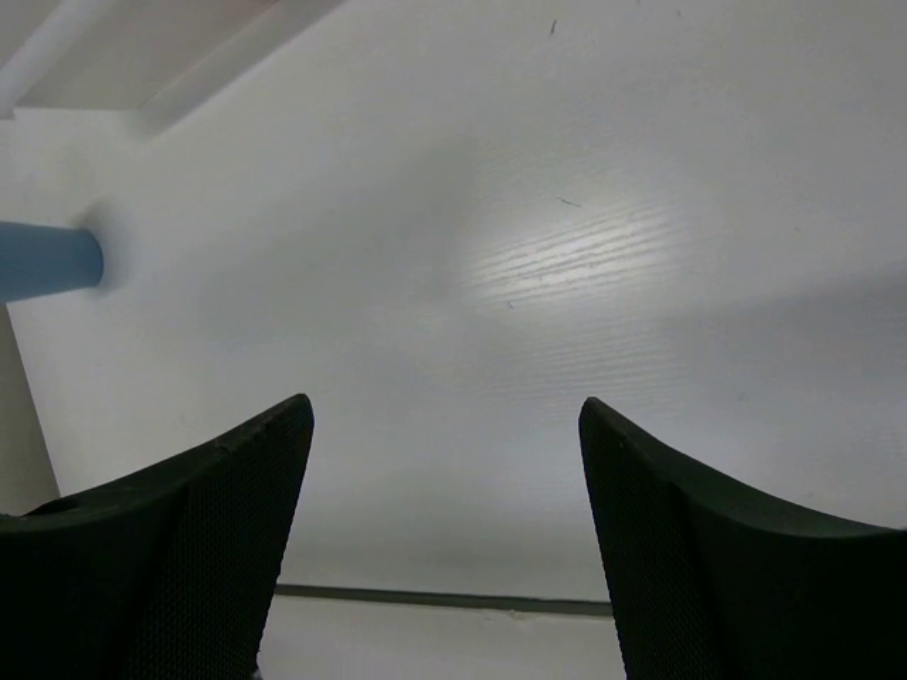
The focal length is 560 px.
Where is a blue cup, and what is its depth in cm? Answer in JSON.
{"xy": [46, 261], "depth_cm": 52.1}
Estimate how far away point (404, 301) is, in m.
0.387
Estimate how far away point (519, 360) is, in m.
0.351
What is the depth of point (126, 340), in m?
0.567
